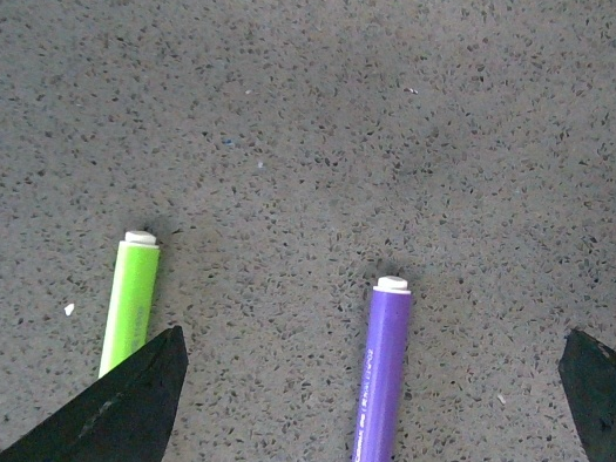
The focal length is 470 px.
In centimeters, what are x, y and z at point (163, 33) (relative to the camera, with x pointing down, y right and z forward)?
(-8.5, -6.2, 20.6)

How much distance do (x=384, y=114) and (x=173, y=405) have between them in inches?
5.79

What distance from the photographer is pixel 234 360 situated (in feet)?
0.628

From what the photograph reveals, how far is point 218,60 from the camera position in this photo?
0.204m

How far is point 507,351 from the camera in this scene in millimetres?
186

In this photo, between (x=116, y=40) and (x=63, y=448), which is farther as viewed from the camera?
(x=116, y=40)

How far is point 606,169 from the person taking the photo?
19.2 cm

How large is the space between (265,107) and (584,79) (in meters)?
0.136

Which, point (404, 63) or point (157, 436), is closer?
point (157, 436)

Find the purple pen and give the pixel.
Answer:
(378,394)

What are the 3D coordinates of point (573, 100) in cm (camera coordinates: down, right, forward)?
(-5.6, 11.3, 19.5)

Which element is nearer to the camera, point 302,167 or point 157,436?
point 157,436

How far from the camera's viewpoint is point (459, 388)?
0.186m

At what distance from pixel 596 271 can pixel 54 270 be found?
0.740 feet

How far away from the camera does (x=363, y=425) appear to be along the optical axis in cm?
18.0

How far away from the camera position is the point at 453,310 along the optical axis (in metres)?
0.189

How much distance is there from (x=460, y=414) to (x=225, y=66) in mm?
175

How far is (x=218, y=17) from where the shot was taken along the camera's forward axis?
0.206m
